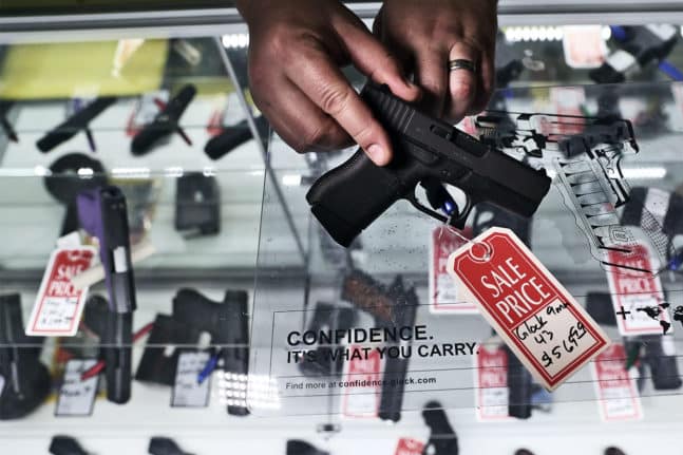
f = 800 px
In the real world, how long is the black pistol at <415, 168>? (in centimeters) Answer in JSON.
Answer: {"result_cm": 17.8}
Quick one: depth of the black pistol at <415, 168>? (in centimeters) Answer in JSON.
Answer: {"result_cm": 63.3}
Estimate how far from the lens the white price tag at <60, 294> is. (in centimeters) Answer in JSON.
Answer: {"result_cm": 72.3}
